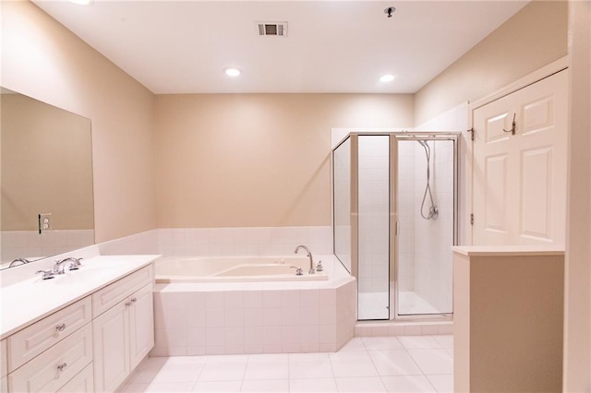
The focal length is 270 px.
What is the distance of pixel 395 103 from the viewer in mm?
3424

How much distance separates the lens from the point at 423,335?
2.50m

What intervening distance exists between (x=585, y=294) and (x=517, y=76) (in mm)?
2010

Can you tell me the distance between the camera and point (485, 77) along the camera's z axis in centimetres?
217

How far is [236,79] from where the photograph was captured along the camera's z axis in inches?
115

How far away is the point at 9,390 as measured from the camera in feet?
3.36

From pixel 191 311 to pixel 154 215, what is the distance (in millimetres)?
1566

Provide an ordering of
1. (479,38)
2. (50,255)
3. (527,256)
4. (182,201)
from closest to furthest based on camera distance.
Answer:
(527,256), (50,255), (479,38), (182,201)

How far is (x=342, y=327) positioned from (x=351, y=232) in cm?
86

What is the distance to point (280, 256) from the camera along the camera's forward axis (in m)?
3.35

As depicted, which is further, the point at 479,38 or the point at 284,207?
the point at 284,207

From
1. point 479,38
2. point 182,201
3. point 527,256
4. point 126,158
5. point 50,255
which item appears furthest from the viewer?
point 182,201

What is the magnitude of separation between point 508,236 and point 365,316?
1.40 m

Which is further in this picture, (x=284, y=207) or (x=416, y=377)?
(x=284, y=207)

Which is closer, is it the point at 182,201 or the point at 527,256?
the point at 527,256

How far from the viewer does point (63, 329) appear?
1280 mm

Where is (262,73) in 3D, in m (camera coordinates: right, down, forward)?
(-0.34, -1.26, 2.78)

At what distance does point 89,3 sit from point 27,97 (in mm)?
715

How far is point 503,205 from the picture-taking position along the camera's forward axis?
199cm

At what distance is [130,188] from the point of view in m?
2.79

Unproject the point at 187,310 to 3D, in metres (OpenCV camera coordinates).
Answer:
(-0.88, 0.93, 2.22)

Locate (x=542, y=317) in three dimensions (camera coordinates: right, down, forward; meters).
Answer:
(1.25, 0.61, 1.37)

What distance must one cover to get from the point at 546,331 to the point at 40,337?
237 cm
